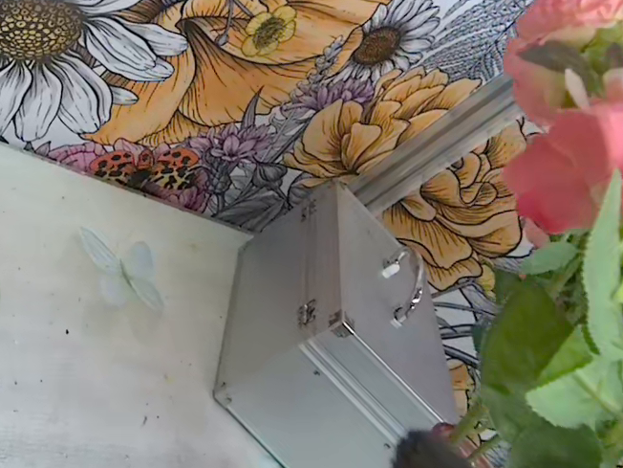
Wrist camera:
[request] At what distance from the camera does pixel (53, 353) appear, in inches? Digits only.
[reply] 21.5
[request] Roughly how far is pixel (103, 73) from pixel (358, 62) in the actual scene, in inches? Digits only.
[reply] 11.9
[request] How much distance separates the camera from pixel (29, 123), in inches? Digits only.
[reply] 25.0
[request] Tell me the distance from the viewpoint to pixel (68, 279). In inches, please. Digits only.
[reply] 23.8
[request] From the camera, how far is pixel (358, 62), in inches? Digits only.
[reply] 30.7
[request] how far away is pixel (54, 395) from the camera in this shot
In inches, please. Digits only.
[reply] 20.7
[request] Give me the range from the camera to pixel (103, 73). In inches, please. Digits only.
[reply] 24.5
